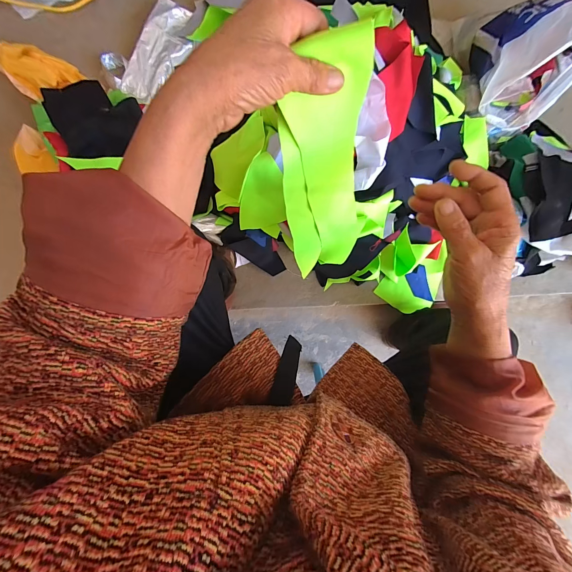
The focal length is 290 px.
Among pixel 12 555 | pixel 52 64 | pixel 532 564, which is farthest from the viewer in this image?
pixel 52 64

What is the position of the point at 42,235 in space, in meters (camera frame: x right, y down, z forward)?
(-0.151, -0.031, 0.180)

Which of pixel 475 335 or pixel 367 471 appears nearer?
pixel 367 471

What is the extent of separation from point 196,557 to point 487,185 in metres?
0.32

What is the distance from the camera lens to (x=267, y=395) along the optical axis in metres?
0.34

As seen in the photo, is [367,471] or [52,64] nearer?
[367,471]

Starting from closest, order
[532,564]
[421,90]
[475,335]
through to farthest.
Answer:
[532,564], [475,335], [421,90]

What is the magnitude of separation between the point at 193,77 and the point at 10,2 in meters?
0.89

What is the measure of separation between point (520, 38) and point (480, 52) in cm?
7.6

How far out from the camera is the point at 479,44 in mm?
651

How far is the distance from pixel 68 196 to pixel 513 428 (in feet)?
1.34

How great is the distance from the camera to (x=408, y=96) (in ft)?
1.72

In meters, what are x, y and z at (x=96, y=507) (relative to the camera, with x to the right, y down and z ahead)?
(-0.083, 0.097, 0.127)

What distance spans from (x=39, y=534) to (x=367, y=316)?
78.0 cm

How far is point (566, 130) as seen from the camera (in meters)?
0.82

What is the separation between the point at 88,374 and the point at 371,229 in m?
0.56

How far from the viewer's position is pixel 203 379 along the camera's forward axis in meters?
0.31

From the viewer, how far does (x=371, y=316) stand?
0.82 m

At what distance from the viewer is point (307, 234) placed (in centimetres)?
46.1

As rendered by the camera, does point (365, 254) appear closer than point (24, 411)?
No

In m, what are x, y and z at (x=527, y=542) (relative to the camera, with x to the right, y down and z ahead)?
(0.179, 0.190, 0.216)

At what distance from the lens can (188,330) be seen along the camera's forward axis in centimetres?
29.5

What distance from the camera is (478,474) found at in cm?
28.2
